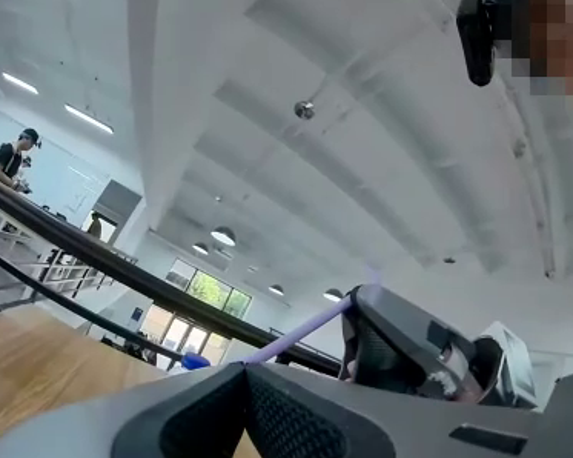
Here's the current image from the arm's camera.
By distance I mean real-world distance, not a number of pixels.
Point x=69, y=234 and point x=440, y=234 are 5.3 meters apart.
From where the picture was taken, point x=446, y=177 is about 3.3 meters away.
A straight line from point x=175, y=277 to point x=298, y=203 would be 3.7 meters long.
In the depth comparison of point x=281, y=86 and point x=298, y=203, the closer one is point x=281, y=86.
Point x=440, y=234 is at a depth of 4.3 meters.
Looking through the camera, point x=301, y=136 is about 3.7 meters away.
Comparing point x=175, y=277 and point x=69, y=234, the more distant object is point x=175, y=277.
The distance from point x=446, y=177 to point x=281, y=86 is 2.7 meters.
